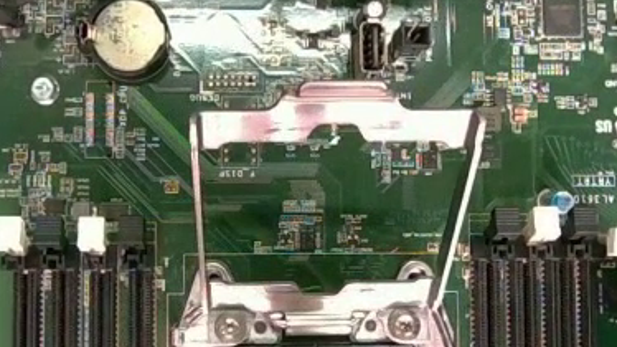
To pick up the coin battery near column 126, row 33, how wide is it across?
1.0in.

